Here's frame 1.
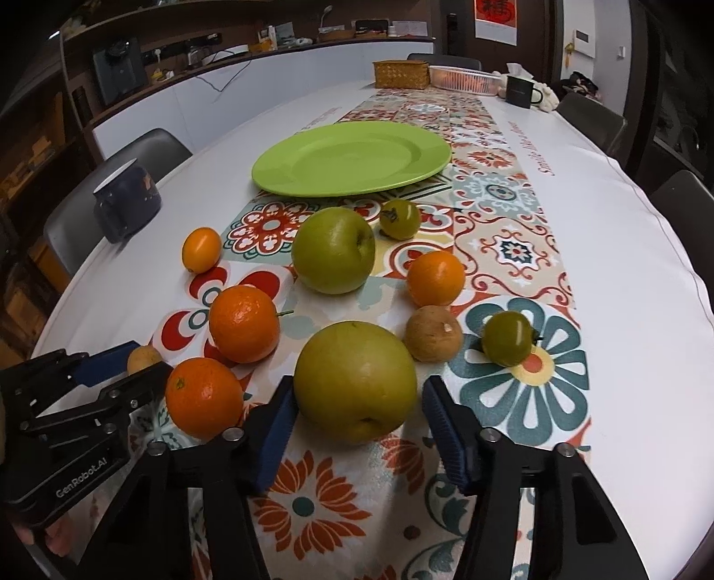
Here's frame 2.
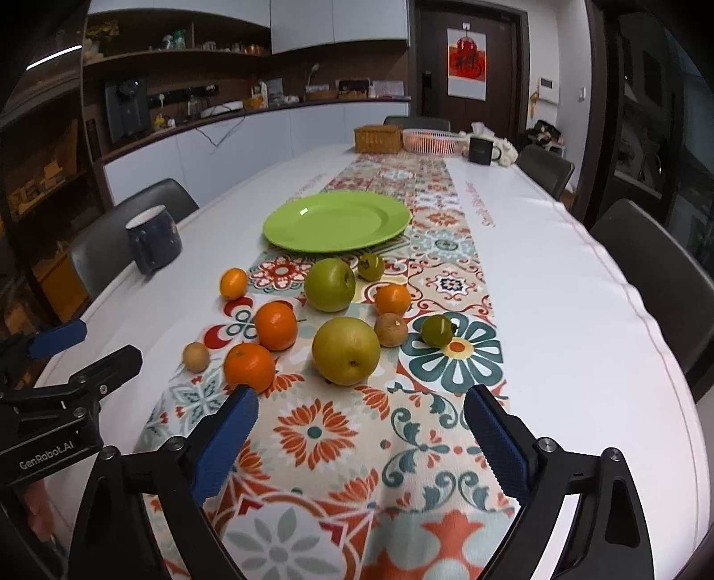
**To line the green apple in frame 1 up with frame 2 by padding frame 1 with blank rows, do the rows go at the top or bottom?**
top

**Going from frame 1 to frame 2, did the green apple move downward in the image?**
yes

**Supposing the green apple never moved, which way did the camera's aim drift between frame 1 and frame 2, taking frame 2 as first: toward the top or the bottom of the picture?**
the bottom

